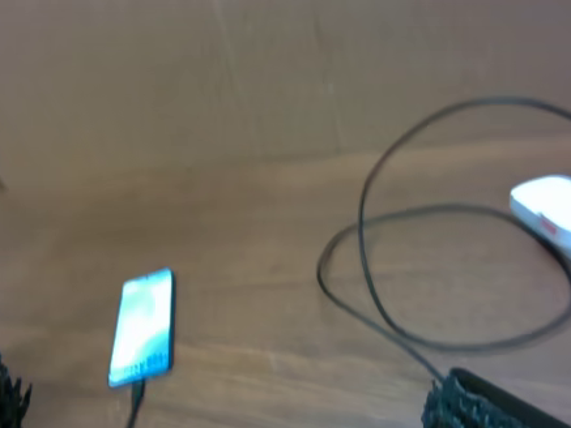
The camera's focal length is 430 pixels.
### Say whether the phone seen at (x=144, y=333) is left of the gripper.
yes

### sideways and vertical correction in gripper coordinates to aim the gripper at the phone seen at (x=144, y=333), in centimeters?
Shift 11.0 cm left and 24.5 cm down.

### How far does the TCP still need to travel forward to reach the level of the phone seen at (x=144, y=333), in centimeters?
Around 33.4 cm forward.

